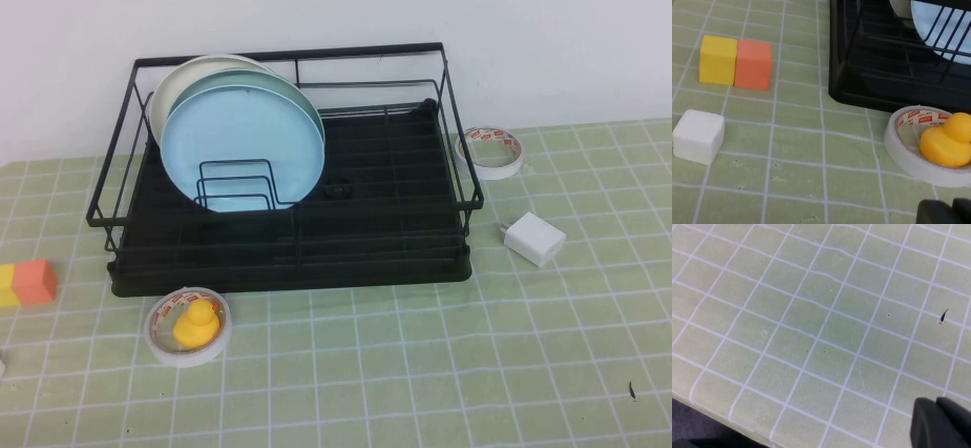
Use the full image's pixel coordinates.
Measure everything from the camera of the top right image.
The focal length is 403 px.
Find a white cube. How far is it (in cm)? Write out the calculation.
Position in the image: (698, 136)
Edge pixels: (673, 129), (723, 142)
Span in the image = sqrt((723 - 673)^2 + (142 - 129)^2) = 52 px
Real span: about 4.3 cm
Depth = focal length * real span / span in the image = 403 * 4.3 / 52 = 33.3 cm
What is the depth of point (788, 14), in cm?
57.7
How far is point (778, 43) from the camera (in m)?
0.508
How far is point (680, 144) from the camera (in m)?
0.322
